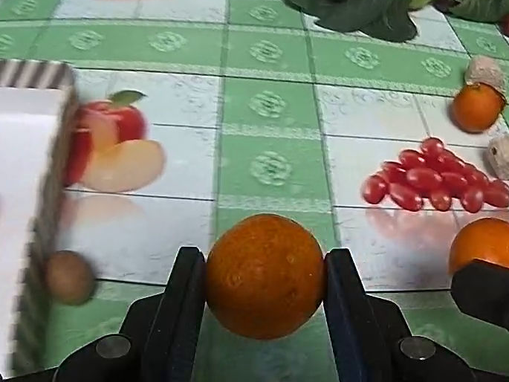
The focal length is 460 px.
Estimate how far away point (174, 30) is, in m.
0.315
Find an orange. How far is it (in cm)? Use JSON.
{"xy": [265, 267], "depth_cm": 10.9}
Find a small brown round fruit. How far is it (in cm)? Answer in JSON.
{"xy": [67, 270], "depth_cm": 17.0}
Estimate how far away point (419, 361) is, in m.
0.074
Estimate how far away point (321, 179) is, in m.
0.240
